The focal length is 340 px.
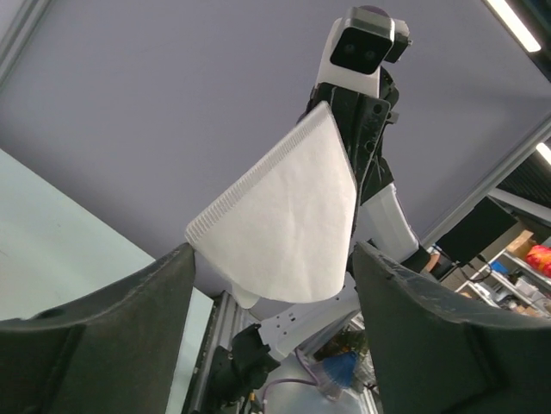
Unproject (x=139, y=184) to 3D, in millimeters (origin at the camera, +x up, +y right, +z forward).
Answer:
(63, -346, 836)

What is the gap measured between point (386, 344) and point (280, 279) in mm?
75

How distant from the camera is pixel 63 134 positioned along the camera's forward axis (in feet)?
2.610

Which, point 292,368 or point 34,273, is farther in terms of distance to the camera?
point 292,368

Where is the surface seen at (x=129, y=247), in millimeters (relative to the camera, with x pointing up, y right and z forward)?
(-90, -350, 787)

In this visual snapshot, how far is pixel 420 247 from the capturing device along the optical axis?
0.538 meters

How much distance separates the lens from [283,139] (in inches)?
7.07

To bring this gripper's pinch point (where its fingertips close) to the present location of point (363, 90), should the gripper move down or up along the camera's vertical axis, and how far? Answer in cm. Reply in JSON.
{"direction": "up", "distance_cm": 12.2}

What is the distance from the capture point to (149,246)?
885 millimetres

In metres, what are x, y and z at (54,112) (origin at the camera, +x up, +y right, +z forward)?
(0.226, -0.524, 0.779)

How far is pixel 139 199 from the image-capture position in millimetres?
848

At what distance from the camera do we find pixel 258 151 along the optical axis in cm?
81.9

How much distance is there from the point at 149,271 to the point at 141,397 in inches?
1.43

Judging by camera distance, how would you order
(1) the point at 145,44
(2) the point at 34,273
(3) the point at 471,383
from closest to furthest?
1. (3) the point at 471,383
2. (2) the point at 34,273
3. (1) the point at 145,44

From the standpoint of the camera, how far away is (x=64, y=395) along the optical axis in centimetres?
6.2

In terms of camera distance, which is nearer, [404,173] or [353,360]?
[404,173]

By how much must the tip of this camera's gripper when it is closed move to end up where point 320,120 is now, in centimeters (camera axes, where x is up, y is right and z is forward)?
(6.8, 2.6, 4.0)

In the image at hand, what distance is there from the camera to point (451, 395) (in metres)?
0.071

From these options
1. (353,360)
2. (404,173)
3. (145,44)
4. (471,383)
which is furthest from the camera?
(353,360)

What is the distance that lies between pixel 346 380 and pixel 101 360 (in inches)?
37.82

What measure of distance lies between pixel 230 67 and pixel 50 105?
42.9 cm

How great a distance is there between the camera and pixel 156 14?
72.3 cm

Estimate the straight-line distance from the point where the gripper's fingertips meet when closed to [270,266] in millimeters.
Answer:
23

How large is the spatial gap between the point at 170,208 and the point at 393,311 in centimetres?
81.8

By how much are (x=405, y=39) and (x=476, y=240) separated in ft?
3.045

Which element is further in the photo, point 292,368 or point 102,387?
point 292,368

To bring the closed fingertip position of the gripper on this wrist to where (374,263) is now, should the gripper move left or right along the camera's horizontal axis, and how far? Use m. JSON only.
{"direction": "right", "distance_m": 0.036}
